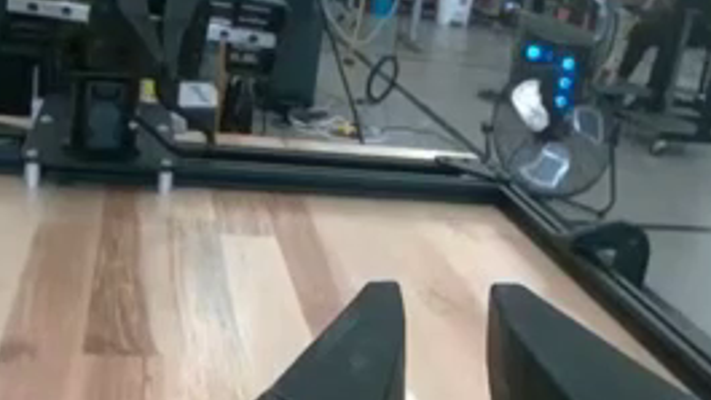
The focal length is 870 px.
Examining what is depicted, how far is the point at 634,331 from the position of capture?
60.2 centimetres

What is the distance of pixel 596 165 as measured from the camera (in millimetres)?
3729

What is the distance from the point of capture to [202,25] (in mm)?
567

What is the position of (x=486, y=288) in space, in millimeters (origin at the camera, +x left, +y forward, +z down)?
(-96, 641, 64)

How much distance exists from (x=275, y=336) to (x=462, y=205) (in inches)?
13.08

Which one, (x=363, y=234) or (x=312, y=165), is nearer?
(x=363, y=234)

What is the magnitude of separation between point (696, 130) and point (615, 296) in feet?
14.97

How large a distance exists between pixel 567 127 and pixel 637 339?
3.17 metres

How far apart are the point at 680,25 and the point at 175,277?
15.690 feet

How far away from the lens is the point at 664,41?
485.5cm

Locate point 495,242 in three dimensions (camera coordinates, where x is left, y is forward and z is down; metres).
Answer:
(-0.117, 0.735, 0.035)

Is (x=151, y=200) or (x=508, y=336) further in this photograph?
(x=151, y=200)

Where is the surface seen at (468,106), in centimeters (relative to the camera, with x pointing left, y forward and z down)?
(-59.3, 456.3, -49.5)

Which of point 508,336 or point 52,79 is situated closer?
point 508,336

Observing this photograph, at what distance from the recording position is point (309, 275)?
2.042 feet

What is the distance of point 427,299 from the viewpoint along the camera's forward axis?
0.61 metres

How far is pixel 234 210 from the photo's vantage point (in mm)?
714

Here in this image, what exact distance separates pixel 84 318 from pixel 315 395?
47.1cm

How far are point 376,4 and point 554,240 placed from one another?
4.56 metres

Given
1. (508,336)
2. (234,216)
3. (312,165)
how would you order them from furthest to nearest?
(312,165)
(234,216)
(508,336)

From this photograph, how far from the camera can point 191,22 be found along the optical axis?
553 mm

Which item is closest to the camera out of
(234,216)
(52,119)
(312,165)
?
(234,216)

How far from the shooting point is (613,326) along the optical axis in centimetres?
61.3
